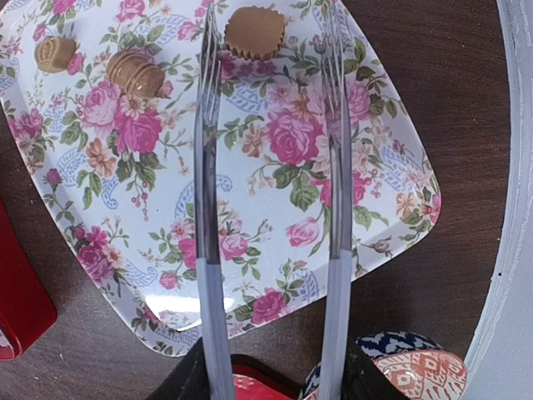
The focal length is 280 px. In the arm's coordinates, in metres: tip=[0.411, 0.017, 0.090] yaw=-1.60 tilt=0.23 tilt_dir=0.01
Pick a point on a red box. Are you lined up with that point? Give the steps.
Red box: at (37, 310)
Going straight down, the gripper lands at: (275, 268)
Gap right in the image ~ -0.193 m
Gap up in the image ~ -0.044 m
Image right, in the arm's axes = (cos(yaw), sin(yaw)) = (cos(-1.60), sin(-1.60)) = (-0.029, -1.000)
Image up, in the arm's axes = (-sin(yaw), cos(yaw)) = (1.000, -0.029)
Move = gap right * image right + gap up * image up = -0.193 * (-0.029, -1.000) + (-0.044) * (1.000, -0.029) = (-0.038, 0.194) m
New position = tip + move = (0.411, 0.017) + (-0.038, 0.194) = (0.373, 0.211) m
Distance to move = sqrt((-0.038)**2 + 0.194**2) = 0.198 m
Lined up (within 0.02 m)? 0.198 >= 0.02, so no
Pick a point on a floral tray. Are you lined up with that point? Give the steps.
Floral tray: at (106, 153)
Going straight down, the gripper lands at: (275, 268)
Gap right in the image ~ -0.101 m
Gap up in the image ~ 0.072 m
Image right, in the arm's axes = (cos(yaw), sin(yaw)) = (cos(-1.60), sin(-1.60)) = (-0.029, -1.000)
Image up, in the arm's axes = (-sin(yaw), cos(yaw)) = (1.000, -0.029)
Move = gap right * image right + gap up * image up = -0.101 * (-0.029, -1.000) + 0.072 * (1.000, -0.029) = (0.075, 0.099) m
New position = tip + move = (0.411, 0.017) + (0.075, 0.099) = (0.486, 0.116) m
Distance to move = sqrt(0.075**2 + 0.099**2) = 0.124 m
Lined up (within 0.02 m)? 0.124 >= 0.02, so no
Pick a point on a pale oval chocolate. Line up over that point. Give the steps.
Pale oval chocolate: at (139, 78)
Going straight down, the gripper lands at: (275, 268)
Gap right in the image ~ -0.067 m
Gap up in the image ~ 0.109 m
Image right, in the arm's axes = (cos(yaw), sin(yaw)) = (cos(-1.60), sin(-1.60)) = (-0.029, -1.000)
Image up, in the arm's axes = (-sin(yaw), cos(yaw)) = (1.000, -0.029)
Move = gap right * image right + gap up * image up = -0.067 * (-0.029, -1.000) + 0.109 * (1.000, -0.029) = (0.111, 0.064) m
New position = tip + move = (0.411, 0.017) + (0.111, 0.064) = (0.522, 0.081) m
Distance to move = sqrt(0.111**2 + 0.064**2) = 0.128 m
Lined up to begin with (within 0.02 m)? 0.128 >= 0.02, so no
